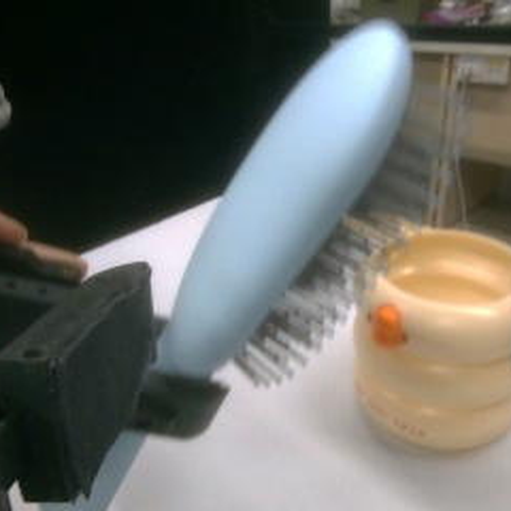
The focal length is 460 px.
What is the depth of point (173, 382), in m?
0.152
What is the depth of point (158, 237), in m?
0.518
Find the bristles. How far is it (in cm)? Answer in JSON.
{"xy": [322, 297], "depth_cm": 13.0}
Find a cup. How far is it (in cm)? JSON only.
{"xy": [446, 352], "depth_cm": 22.6}
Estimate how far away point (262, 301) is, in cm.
12.1
